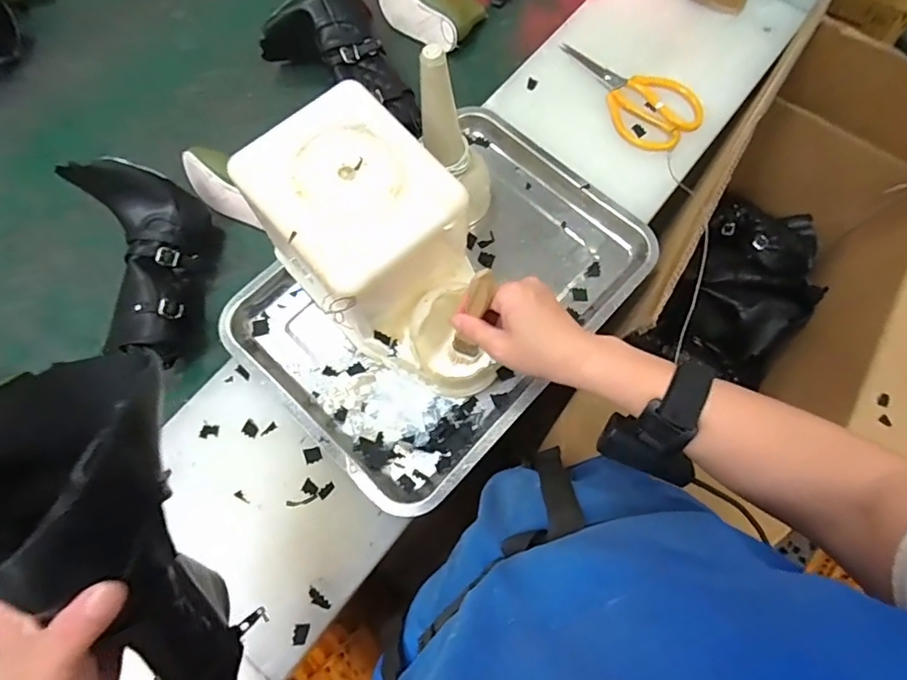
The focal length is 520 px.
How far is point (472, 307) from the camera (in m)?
0.411
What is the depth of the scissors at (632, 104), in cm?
61.9
